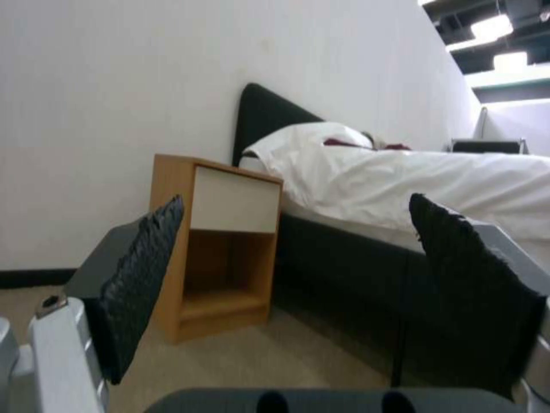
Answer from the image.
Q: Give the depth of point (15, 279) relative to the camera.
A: Depth: 36.4 inches.
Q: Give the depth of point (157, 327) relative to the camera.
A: Depth: 34.3 inches.
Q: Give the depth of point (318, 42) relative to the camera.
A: Depth: 68.1 inches.
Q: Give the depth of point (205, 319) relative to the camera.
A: Depth: 34.5 inches.
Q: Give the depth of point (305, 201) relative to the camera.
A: Depth: 39.9 inches.
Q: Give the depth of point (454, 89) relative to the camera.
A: Depth: 127.1 inches.
